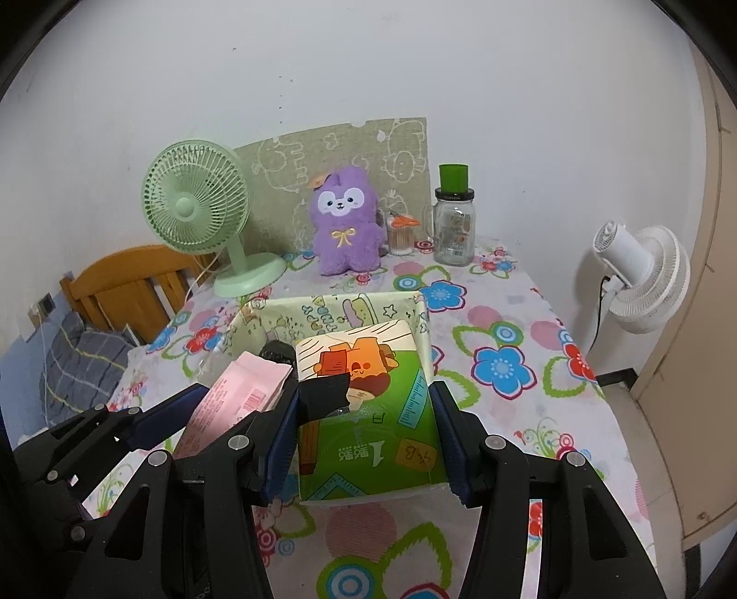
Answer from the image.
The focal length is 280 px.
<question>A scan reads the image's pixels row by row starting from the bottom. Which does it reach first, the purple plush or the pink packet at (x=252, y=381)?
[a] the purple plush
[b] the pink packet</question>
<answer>[b] the pink packet</answer>
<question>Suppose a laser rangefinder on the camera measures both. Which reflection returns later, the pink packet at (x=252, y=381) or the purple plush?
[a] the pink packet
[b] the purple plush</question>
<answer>[b] the purple plush</answer>
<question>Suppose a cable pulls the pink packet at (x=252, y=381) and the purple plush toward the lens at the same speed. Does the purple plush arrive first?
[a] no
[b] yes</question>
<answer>[a] no</answer>
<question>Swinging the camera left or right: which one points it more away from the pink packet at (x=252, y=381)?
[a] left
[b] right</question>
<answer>[b] right</answer>
